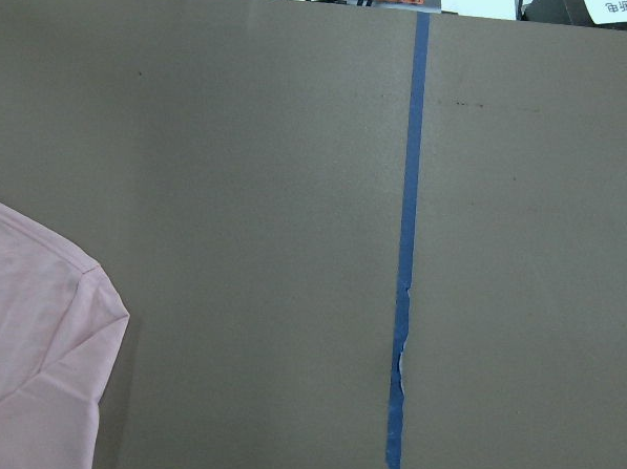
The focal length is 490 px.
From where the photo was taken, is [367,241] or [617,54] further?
[617,54]

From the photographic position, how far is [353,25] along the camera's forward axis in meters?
0.39

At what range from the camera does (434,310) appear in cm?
34.1

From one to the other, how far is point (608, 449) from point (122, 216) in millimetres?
371

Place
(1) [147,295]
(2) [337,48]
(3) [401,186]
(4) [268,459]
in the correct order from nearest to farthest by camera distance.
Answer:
(4) [268,459], (1) [147,295], (3) [401,186], (2) [337,48]

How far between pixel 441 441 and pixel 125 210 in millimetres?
272

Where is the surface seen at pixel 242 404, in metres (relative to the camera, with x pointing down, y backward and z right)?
(0.114, -0.324, -0.048)

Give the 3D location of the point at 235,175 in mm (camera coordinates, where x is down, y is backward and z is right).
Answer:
(-44, -361, -58)

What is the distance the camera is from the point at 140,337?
333 millimetres

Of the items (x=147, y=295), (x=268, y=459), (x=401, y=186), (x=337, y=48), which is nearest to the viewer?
(x=268, y=459)

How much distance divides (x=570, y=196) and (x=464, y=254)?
0.09m

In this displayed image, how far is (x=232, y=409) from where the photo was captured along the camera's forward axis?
0.32 m

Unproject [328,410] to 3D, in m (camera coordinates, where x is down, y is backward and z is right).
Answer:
(0.118, -0.324, 0.010)

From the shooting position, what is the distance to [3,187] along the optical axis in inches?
13.99

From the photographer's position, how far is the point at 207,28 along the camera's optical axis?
0.39 m

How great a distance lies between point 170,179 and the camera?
359mm

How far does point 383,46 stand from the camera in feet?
1.27

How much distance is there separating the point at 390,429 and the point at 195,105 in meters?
0.27

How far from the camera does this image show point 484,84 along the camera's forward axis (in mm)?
383

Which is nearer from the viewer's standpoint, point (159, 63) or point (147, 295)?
point (147, 295)

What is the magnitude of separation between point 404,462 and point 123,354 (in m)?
0.20

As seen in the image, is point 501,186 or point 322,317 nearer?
point 322,317

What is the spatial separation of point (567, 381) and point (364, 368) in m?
0.14
